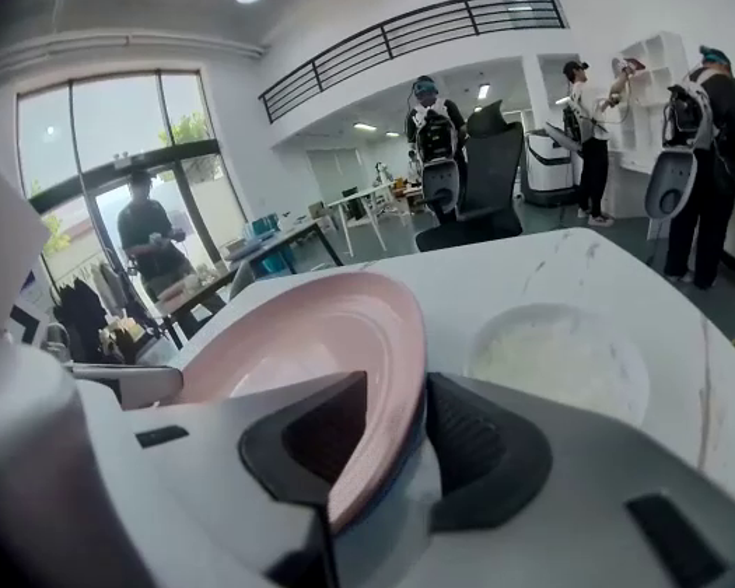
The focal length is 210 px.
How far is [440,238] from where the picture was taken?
1.208 m

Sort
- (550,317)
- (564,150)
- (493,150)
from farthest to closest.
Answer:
(564,150), (493,150), (550,317)

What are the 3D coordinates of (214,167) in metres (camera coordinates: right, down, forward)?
(-3.038, -2.349, 3.292)

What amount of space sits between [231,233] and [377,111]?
4.007m

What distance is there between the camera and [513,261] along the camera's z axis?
9.07 inches

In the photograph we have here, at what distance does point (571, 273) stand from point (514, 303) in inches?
3.54

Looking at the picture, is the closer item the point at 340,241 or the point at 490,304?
the point at 490,304

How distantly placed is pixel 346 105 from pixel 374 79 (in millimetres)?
696

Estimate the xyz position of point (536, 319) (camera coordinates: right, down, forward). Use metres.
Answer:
(0.147, 0.026, 0.151)

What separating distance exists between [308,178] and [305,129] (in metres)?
1.418

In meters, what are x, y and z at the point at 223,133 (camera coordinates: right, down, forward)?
(-2.896, -2.973, 3.078)

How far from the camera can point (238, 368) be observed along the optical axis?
0.529 feet

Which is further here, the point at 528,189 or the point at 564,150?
the point at 528,189

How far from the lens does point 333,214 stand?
17.608 feet

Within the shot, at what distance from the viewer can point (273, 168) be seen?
13.788 ft

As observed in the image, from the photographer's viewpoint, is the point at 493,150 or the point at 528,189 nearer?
the point at 493,150

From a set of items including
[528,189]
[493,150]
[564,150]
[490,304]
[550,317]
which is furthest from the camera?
[528,189]

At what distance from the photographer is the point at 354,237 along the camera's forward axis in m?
3.768

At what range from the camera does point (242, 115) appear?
330.0 cm

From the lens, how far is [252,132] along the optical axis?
11.768 feet

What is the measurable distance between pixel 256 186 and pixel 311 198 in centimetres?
160.7

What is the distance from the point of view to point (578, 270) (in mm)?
171

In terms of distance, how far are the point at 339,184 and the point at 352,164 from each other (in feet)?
3.012
